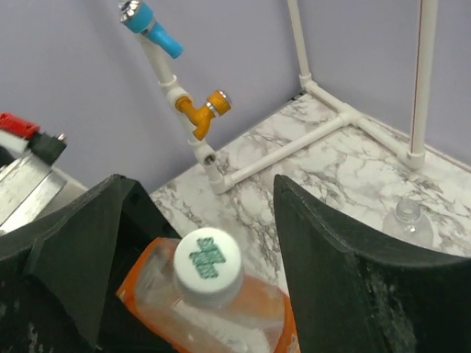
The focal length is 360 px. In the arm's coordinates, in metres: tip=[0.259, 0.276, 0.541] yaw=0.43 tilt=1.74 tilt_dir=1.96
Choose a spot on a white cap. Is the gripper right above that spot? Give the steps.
White cap: at (208, 258)
Where the gripper would land: (214, 225)
Gap right in the image ≈ -0.003 m
Gap up in the image ≈ -0.016 m
Image right, in the arm's axes = (cos(yaw), sin(yaw)) = (cos(0.43), sin(0.43)) = (0.909, 0.417)
Image up, in the arm's axes = (-sin(yaw), cos(yaw)) = (-0.417, 0.909)
Move = gap right × image right + gap up × image up = -0.003 × (0.909, 0.417) + (-0.016) × (-0.417, 0.909) = (0.004, -0.016) m
Goal = tip + move = (0.259, 0.276) + (0.004, -0.016) = (0.263, 0.260) m
Length of the move = √(0.004² + (-0.016)²) = 0.016 m
Lined up (within 0.02 m)? 0.016 < 0.02, so yes
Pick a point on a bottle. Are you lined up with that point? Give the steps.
Bottle: at (187, 288)
Where the gripper would land: (214, 225)
Gap right in the image ≈ -0.014 m
Gap up in the image ≈ -0.026 m
Image right, in the arm's axes = (cos(yaw), sin(yaw)) = (cos(0.43), sin(0.43)) = (0.909, 0.417)
Image up, in the arm's axes = (-sin(yaw), cos(yaw)) = (-0.417, 0.909)
Move = gap right × image right + gap up × image up = -0.014 × (0.909, 0.417) + (-0.026) × (-0.417, 0.909) = (-0.002, -0.029) m
Goal = tip + move = (0.259, 0.276) + (-0.002, -0.029) = (0.257, 0.247) m
Length of the move = √((-0.002)² + (-0.029)²) = 0.029 m
Lined up (within 0.02 m)? 0.029 ≥ 0.02, so no
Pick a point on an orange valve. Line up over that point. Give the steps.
Orange valve: at (218, 104)
Where the gripper would land: (214, 225)
Gap right in the image ≈ -0.038 m
Gap up in the image ≈ 0.368 m
Image right, in the arm's axes = (cos(yaw), sin(yaw)) = (cos(0.43), sin(0.43)) = (0.909, 0.417)
Image up, in the arm's axes = (-sin(yaw), cos(yaw)) = (-0.417, 0.909)
Move = gap right × image right + gap up × image up = -0.038 × (0.909, 0.417) + 0.368 × (-0.417, 0.909) = (-0.188, 0.319) m
Goal = tip + move = (0.259, 0.276) + (-0.188, 0.319) = (0.071, 0.595) m
Length of the move = √((-0.188)² + 0.319²) = 0.370 m
Lined up already (within 0.02 m)? 0.370 ≥ 0.02, so no
